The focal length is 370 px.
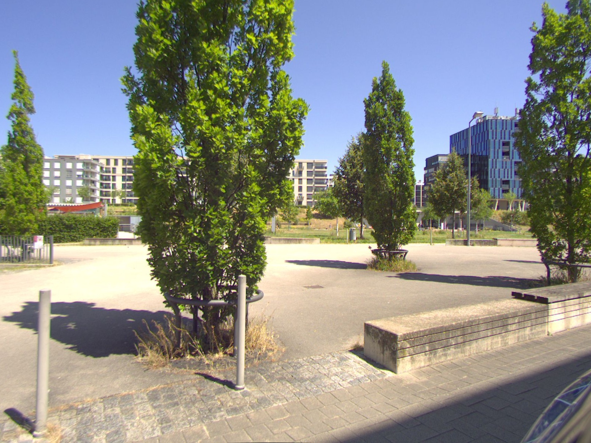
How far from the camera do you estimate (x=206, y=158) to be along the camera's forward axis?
3.60m

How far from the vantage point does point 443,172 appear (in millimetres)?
33402

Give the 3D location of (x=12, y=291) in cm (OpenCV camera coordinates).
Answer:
(-609, 146, 753)

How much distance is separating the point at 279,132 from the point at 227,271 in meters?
8.10

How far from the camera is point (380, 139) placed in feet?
41.1

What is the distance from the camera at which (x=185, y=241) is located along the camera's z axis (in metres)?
3.70

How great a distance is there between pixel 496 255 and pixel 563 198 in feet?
27.1

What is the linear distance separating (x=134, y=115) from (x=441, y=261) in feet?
43.2

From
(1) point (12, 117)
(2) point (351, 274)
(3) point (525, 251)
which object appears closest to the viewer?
(2) point (351, 274)

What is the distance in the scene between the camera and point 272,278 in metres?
10.4

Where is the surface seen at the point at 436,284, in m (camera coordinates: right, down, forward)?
(3.55, 1.52, 9.51)

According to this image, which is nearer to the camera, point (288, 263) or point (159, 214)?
point (159, 214)

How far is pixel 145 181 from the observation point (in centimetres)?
357

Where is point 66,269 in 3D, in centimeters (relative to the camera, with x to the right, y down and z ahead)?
(-699, 142, 1078)

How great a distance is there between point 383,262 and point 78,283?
9.04 m

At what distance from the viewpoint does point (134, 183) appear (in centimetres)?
376

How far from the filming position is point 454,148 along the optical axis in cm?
3360

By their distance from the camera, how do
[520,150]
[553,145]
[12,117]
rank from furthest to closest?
[12,117]
[520,150]
[553,145]

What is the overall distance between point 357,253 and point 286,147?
13551 millimetres

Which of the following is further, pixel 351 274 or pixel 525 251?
pixel 525 251

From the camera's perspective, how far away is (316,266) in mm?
13125

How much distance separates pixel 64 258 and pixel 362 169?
11842 millimetres

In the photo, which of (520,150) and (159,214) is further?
(520,150)
